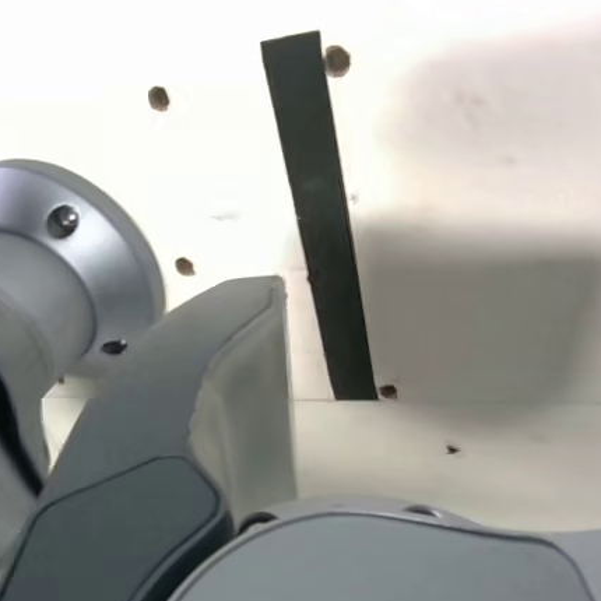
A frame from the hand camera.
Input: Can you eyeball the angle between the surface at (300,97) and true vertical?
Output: 90°
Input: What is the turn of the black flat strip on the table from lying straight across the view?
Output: 79°
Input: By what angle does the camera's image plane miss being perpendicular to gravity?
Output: 33°
